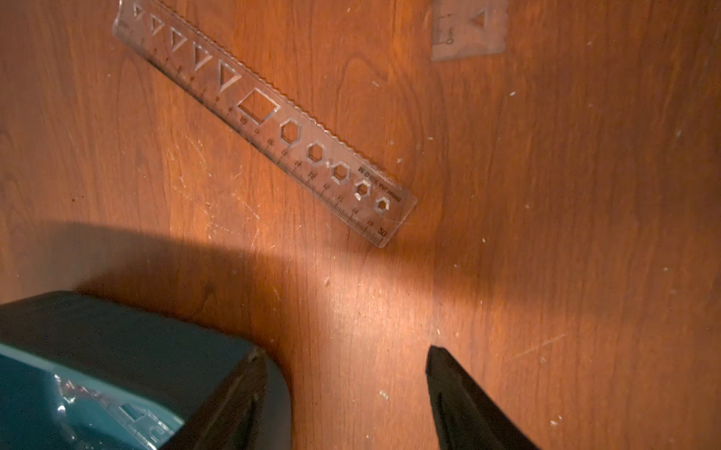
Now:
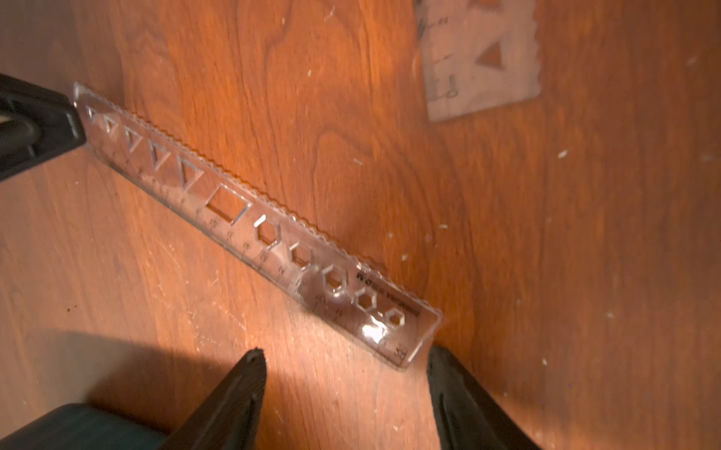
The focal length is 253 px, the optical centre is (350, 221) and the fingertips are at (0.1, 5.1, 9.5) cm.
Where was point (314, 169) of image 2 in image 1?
[341, 86]
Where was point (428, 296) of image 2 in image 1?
[412, 190]
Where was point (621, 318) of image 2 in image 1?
[533, 208]
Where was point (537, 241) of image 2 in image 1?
[490, 153]
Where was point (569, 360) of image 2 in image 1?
[499, 238]
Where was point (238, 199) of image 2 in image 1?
[270, 103]
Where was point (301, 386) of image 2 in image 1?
[300, 266]
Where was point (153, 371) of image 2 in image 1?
[158, 259]
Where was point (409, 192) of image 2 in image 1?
[409, 111]
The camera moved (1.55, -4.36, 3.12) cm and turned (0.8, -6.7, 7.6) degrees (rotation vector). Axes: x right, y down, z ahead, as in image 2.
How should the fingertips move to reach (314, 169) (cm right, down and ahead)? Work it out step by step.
Match in image 1: (341, 86)
Lens distortion: small, but non-square pixels can throw off triangulation
Depth ≈ 9.9 cm
Right of the camera = (x − centre x) × depth / focal length = (314 − 350) × 9.9 / 253 = -1.4 cm
Down from the camera = (y − centre y) × depth / focal length = (169 − 221) × 9.9 / 253 = -2.0 cm
From the fingertips = (right, down, depth) − fingertips = (-1.4, -2.0, 9.9) − (0.1, 5.1, 9.5) = (-1.5, -7.1, 0.4) cm
Is that point where the fingertips would close? no
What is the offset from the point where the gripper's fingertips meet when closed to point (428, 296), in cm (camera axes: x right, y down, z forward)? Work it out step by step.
Match in image 1: (412, 190)
Lens distortion: small
With the camera's turn undone = (412, 190) rotated by (-0.8, 6.7, -7.6) degrees = (440, 182)
Disparity in y = 182 − 296 = -114 px
Pixels from centre = 182 − 221 = -39 px
Depth = (focal length × move down − pixels from centre × move ahead) / disparity = (253 × (-4.36) − (-39) × 3.12) / (-114) = (-1103.08 − (-121.68)) / (-114) = -981.4 / (-114) = 8.6 cm
Right of the camera ≈ 2.6 cm
Down from the camera ≈ 2.4 cm
From the fingertips = (right, down, depth) − fingertips = (2.6, 2.4, 8.6) − (0.1, 5.1, 9.5) = (2.5, -2.7, -0.9) cm
Is that point where the fingertips would close? no
